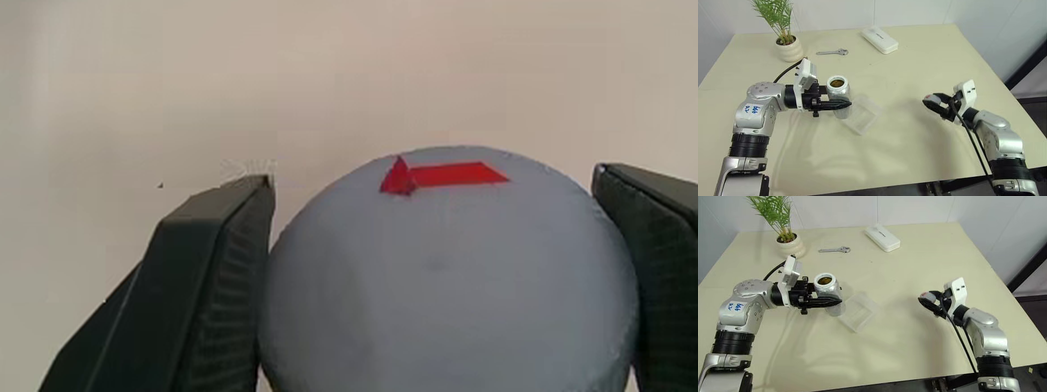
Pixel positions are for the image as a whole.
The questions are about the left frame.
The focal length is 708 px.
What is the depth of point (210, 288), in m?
0.07
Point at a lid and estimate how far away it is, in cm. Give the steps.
Pixel: (446, 314)
Endpoints: (262, 322), (637, 322)
Span in pixels = 637 − 262 = 375 px
Actual span ≈ 4.4 cm
Depth = focal length × actual span ÷ span in pixels = 708 × 4.4 ÷ 375 = 8.3 cm
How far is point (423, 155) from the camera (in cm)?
9.8
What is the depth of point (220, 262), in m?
0.07
